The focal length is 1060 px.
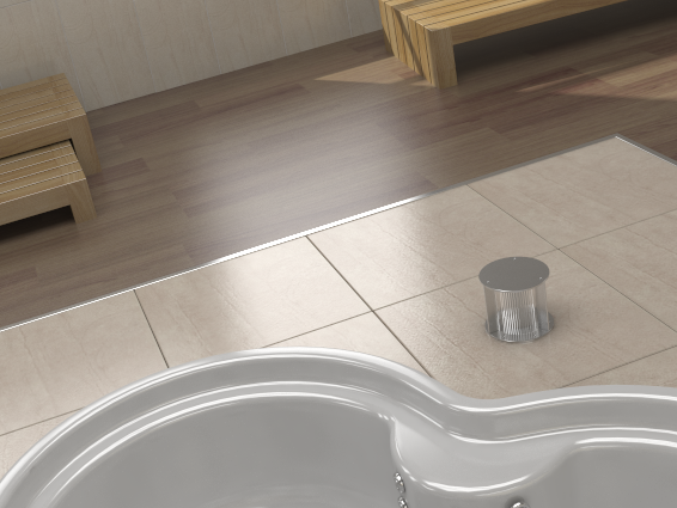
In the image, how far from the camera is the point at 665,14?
13.6ft

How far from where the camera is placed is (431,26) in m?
3.79

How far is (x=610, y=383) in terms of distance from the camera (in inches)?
85.0

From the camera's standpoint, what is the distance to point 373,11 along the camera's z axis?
4.62 meters

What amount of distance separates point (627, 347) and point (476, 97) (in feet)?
5.35

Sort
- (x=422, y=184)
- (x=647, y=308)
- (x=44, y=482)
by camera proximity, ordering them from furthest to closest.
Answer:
(x=422, y=184) > (x=647, y=308) > (x=44, y=482)

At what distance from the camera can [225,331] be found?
257 centimetres

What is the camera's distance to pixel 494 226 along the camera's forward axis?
2831mm

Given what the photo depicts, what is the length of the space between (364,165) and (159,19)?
1428 millimetres

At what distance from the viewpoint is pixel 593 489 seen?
83.8 inches

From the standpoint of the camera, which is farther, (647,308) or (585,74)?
(585,74)

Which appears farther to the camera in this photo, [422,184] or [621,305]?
[422,184]

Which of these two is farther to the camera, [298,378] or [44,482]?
[298,378]

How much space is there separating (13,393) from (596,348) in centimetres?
133

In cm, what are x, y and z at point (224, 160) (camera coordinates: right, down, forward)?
(-39, -32, 358)

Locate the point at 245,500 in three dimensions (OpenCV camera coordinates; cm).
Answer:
(-22, 58, 251)

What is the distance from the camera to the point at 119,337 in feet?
8.62

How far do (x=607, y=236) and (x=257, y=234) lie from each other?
0.95 meters

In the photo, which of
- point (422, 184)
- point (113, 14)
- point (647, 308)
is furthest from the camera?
point (113, 14)

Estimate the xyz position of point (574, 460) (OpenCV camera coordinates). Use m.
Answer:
(0.45, 0.40, 2.09)

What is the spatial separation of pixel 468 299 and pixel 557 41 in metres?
1.90

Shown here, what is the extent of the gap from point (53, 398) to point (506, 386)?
1.03 meters

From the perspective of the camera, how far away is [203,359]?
2.44m
